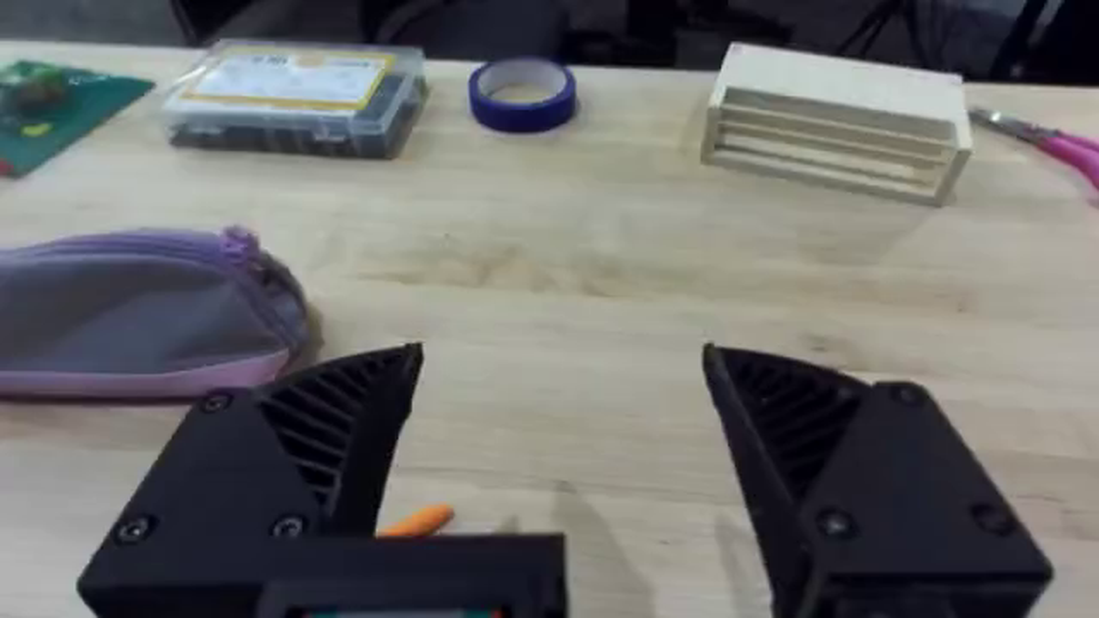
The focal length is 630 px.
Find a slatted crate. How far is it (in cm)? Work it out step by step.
Location: (838, 126)
Endpoints: (710, 103), (973, 145)
Apparent span = √((973 - 710)² + (145 - 103)²) = 266 px
Real span ≈ 18.5 cm
Depth = focal length × real span / apparent span = 630 × 18.5 / 266 = 43.8 cm
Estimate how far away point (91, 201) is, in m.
0.485
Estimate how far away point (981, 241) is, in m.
0.451
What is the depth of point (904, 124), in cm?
47.0
